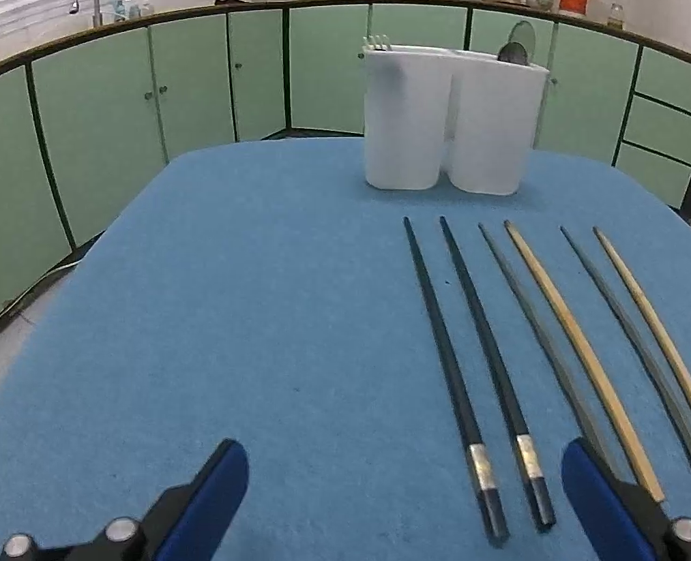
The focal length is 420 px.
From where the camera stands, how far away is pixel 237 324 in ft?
0.734

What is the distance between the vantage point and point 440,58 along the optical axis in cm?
28.5

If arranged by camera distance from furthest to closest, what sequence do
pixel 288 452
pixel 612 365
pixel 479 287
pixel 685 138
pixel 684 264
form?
pixel 685 138, pixel 684 264, pixel 479 287, pixel 612 365, pixel 288 452

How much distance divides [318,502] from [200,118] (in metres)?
1.788

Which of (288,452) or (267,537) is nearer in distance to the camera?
(267,537)

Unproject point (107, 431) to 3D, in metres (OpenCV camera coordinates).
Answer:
(-0.116, 0.066, 0.167)

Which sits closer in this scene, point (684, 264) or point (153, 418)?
point (153, 418)

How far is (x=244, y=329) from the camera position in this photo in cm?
22.0

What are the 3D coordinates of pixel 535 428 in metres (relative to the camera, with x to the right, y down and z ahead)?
(0.081, 0.063, 0.159)

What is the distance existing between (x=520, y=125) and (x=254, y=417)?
30.2cm

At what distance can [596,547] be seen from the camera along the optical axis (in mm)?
72

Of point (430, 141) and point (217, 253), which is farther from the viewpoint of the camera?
point (430, 141)

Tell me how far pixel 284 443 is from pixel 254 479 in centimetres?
2.0

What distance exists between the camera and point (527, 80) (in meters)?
0.287

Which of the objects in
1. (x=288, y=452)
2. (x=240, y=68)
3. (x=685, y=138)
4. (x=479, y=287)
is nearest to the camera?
(x=288, y=452)

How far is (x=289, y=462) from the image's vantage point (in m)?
0.154

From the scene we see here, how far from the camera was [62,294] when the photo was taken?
0.858 feet

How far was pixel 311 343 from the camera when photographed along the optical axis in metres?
0.209

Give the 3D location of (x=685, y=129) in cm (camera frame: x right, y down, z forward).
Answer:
(138.3, -71.3, 126.0)

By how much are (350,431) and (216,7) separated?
74.44 inches

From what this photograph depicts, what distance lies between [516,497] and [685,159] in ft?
6.333

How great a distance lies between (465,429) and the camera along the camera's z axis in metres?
0.158

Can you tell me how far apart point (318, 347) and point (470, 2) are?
6.030 feet
